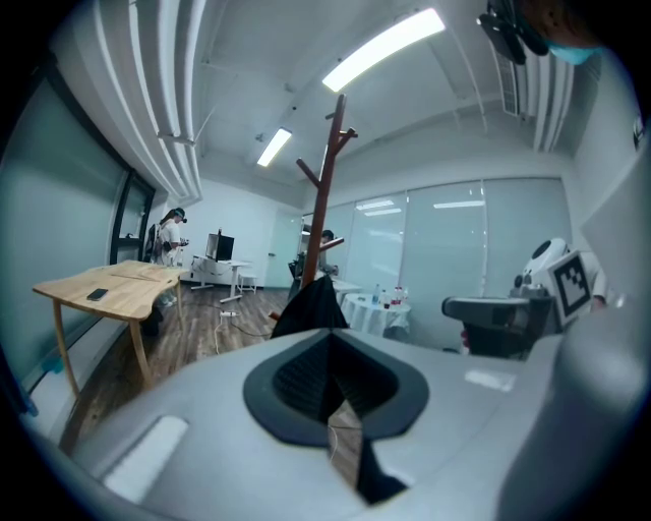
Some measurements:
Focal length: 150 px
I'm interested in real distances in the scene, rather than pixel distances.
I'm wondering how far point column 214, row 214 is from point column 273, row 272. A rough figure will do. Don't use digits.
Seven feet

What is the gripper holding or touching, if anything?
The gripper does not appear to be holding anything.

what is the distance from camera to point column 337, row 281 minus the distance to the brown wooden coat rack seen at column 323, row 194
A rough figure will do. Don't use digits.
Eight feet

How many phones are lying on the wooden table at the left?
There is one phone on the wooden table.

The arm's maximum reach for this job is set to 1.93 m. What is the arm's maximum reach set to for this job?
1.93 m

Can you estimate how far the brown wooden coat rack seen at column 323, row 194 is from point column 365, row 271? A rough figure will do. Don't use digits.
Eight feet

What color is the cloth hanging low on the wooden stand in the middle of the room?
The cloth is black.

